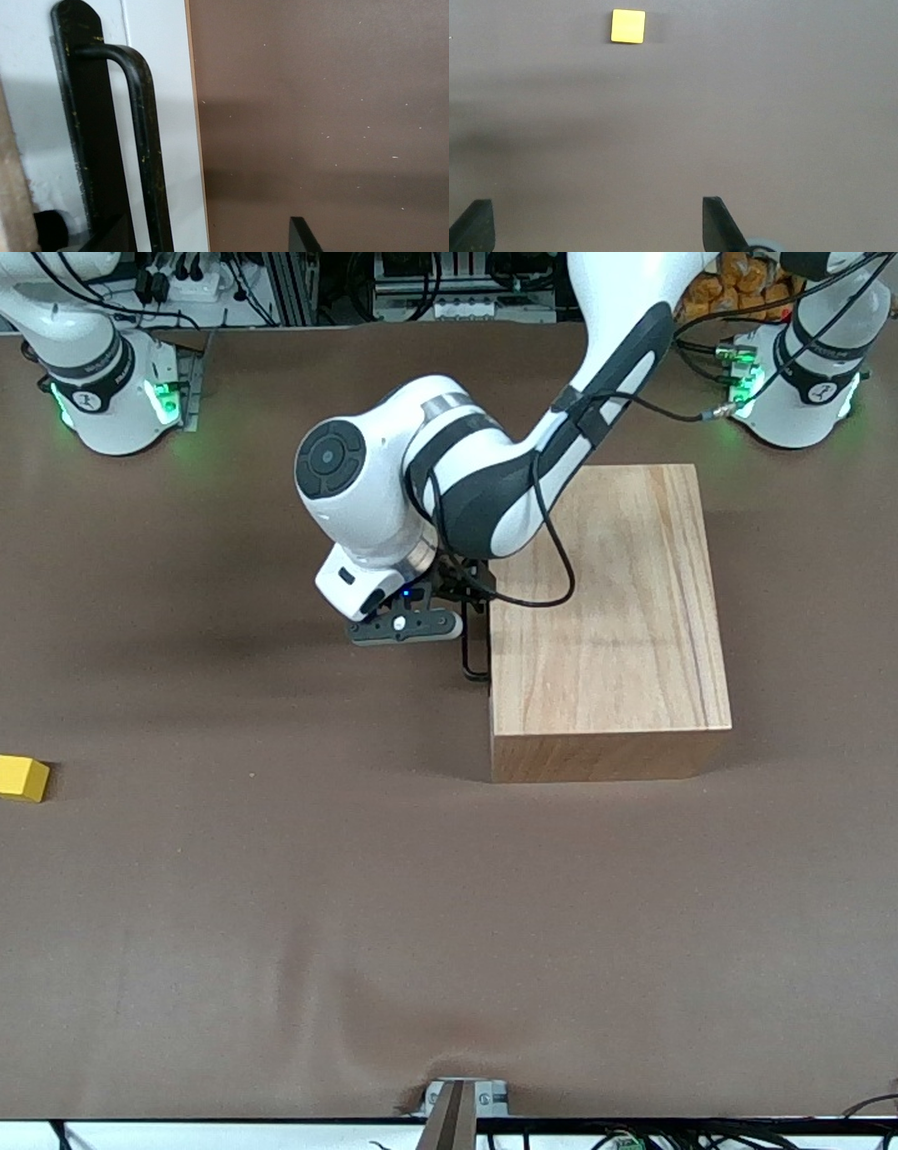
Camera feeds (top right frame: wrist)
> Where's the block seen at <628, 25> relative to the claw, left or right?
right
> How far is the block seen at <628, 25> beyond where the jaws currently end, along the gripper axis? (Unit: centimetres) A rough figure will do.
41
